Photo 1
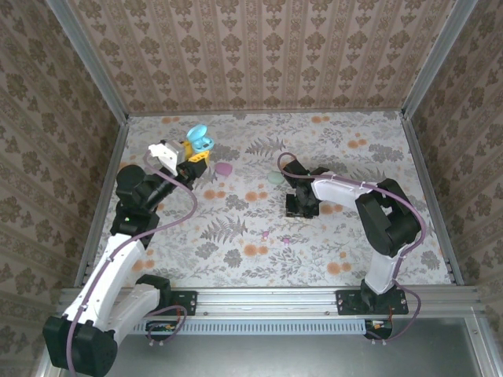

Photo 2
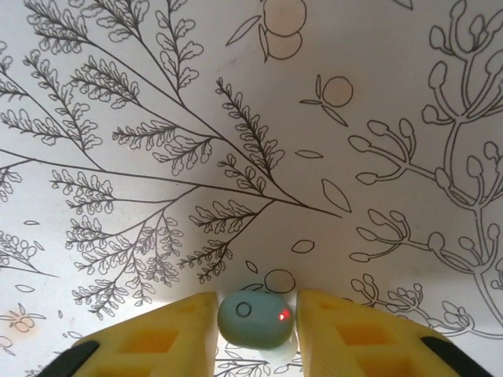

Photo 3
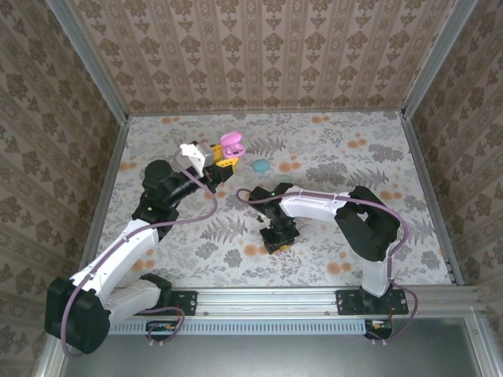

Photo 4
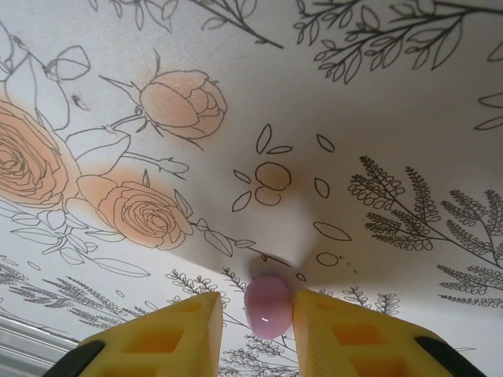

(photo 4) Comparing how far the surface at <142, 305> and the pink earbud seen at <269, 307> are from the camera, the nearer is the pink earbud seen at <269, 307>.
